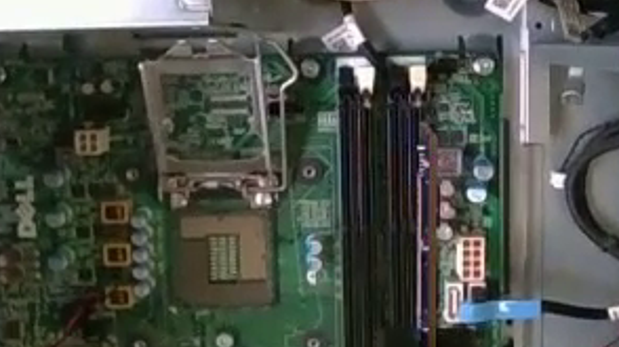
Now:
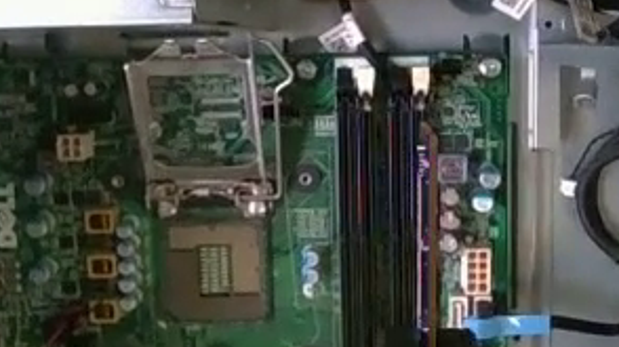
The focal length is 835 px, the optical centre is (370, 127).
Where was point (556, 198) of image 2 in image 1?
[547, 190]
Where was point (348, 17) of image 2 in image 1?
[349, 19]
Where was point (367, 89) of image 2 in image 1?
[367, 87]
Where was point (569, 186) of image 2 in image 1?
[559, 178]
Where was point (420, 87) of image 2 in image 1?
[417, 85]
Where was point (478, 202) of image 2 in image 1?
[473, 194]
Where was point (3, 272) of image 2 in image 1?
[22, 260]
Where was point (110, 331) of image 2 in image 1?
[124, 316]
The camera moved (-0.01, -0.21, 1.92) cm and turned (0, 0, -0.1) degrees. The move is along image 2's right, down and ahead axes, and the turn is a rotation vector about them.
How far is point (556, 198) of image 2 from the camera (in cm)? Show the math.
Match in image 1: (547, 190)
Lens distortion: small
Corrected for the turn = (547, 190) rotated by (0, 0, 0.1) degrees = (547, 190)
Parallax in x = 547 - 556 = -9 px, too small to triangulate
Depth ≈ 34.8 cm
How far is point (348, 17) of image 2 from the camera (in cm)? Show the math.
Match in image 1: (349, 19)
Lens distortion: small
Corrected for the turn = (349, 19) rotated by (0, 0, 0.1) degrees = (349, 19)
Parallax in y = 19 - 17 = 2 px, too small to triangulate
Depth ≈ 32.4 cm
